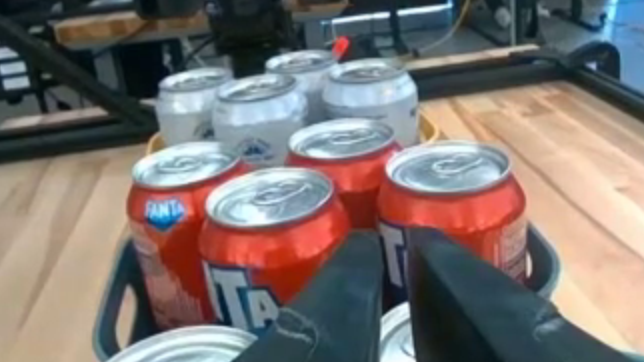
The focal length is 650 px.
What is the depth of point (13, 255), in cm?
51.9
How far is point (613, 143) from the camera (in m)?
0.593
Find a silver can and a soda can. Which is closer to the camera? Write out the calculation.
Silver can: pixel (373, 93), depth ≈ 42.3 cm
Soda can: pixel (275, 233), depth ≈ 24.6 cm
Depths: 24.6 < 42.3
Answer: soda can
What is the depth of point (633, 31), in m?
4.345
